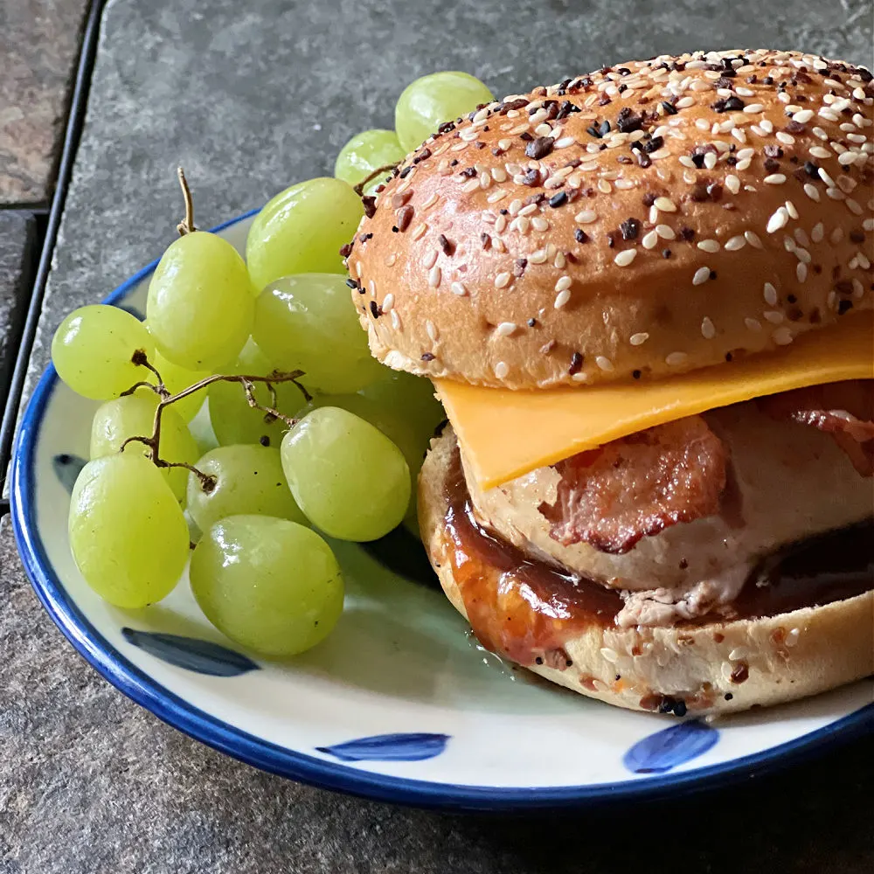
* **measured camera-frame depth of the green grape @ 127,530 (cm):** 27.1
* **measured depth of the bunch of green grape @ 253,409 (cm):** 31.0
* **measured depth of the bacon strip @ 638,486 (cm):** 25.6
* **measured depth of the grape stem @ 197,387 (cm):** 28.9
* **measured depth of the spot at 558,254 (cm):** 25.3
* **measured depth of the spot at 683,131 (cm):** 26.1
